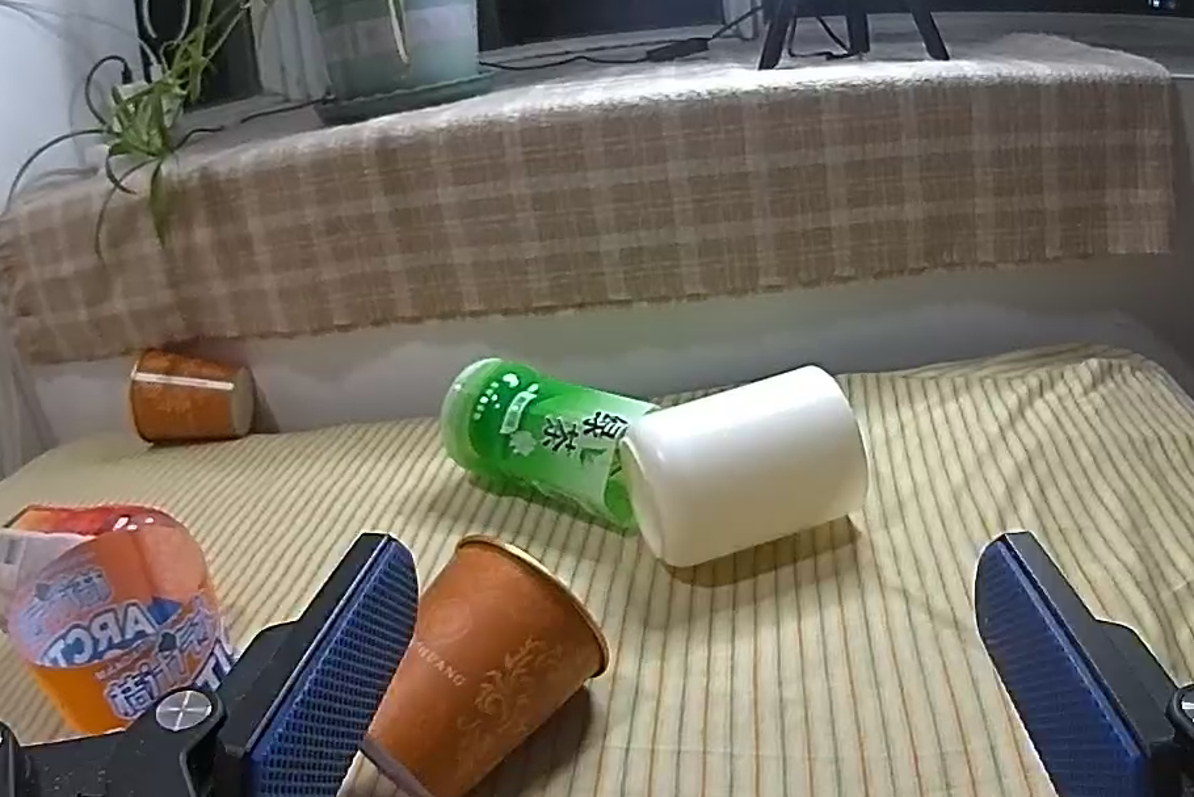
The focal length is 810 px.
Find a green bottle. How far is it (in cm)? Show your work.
Pixel: (543, 441)
Edges: (530, 498), (565, 381)
Span in the image = √((565 − 530)² + (498 − 381)²) = 122 px
Physical span ≈ 6.4 cm
Distance from the camera = focal length × physical span ÷ span in the image = 810 × 6.4 ÷ 122 = 42.5 cm
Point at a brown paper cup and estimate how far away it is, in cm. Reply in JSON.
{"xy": [483, 671], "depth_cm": 23.5}
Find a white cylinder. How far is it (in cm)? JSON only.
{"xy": [751, 460], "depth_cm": 33.6}
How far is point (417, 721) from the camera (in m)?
0.219
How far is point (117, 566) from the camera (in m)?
0.189
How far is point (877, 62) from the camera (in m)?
0.507
